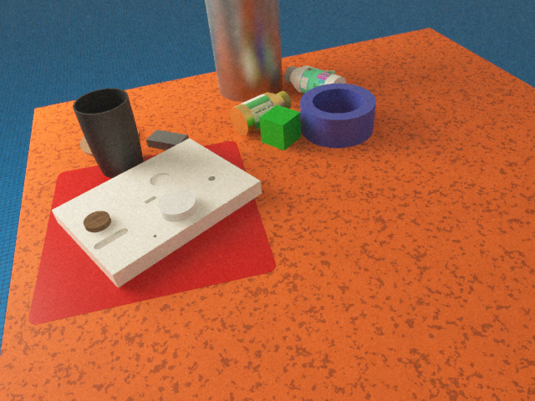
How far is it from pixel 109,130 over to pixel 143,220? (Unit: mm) approximately 140 millimetres
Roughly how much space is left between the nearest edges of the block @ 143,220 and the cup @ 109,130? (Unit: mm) approximately 13 millimetres
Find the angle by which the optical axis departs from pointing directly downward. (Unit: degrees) approximately 50°
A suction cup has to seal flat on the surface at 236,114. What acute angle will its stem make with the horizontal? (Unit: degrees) approximately 1°
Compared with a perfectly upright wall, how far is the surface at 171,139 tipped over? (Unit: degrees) approximately 89°
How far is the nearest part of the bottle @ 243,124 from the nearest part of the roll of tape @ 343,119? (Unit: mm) approximately 26 millimetres
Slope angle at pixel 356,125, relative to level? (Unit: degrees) approximately 90°
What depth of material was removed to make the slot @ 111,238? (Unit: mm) approximately 4 millimetres
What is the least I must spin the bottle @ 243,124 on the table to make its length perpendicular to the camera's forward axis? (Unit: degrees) approximately 39°
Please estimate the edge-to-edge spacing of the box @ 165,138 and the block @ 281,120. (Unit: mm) approximately 114 millimetres
